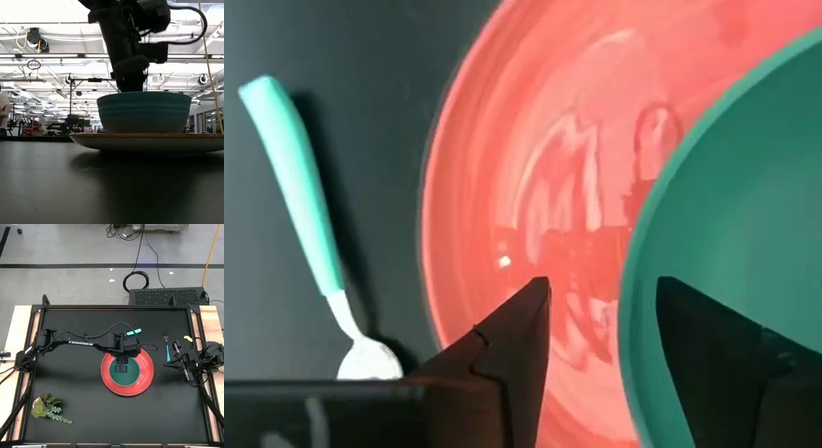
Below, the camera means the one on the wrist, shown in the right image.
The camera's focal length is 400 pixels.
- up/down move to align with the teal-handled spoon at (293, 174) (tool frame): Up by 1.6 centimeters
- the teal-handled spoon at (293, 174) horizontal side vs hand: Left
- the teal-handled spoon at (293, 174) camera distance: 18.3 centimeters
